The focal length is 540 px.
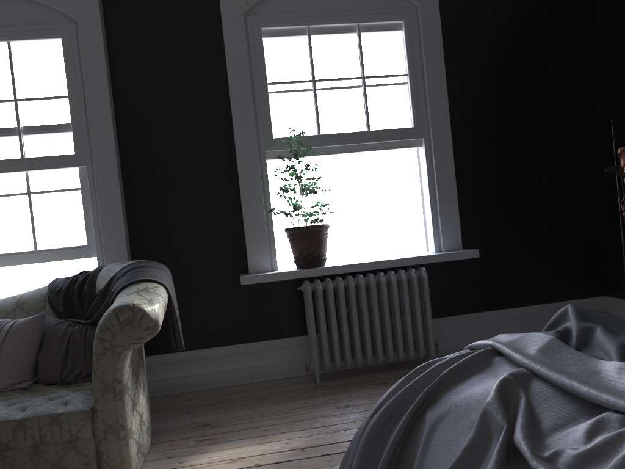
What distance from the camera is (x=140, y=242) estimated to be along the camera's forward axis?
4.42 meters

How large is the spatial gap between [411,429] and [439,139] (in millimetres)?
3211

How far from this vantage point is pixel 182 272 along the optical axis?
176 inches

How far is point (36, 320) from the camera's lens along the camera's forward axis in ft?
11.0

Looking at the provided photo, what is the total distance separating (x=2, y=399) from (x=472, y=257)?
11.5ft

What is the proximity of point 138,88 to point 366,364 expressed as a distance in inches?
114

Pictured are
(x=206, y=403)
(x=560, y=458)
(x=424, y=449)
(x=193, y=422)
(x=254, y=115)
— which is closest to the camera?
(x=560, y=458)

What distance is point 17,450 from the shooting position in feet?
9.01

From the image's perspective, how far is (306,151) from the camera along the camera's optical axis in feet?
14.6

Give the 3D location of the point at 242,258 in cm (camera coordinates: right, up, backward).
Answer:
(-59, -11, -454)

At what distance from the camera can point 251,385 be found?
14.6 ft

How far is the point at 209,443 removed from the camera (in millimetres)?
3278

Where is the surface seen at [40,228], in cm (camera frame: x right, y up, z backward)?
(-215, 14, -428)

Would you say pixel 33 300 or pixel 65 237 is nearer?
pixel 33 300

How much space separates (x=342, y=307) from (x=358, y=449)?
2269 millimetres

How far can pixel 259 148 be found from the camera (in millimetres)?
4455

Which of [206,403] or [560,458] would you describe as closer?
[560,458]

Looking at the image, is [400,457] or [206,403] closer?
[400,457]

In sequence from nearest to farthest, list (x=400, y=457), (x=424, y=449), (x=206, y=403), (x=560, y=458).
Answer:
1. (x=560, y=458)
2. (x=424, y=449)
3. (x=400, y=457)
4. (x=206, y=403)

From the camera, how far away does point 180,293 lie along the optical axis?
14.7 feet

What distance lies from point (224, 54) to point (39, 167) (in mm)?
1723

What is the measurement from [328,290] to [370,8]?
241 centimetres

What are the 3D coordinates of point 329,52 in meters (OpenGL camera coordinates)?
(0.15, 1.61, -4.54)
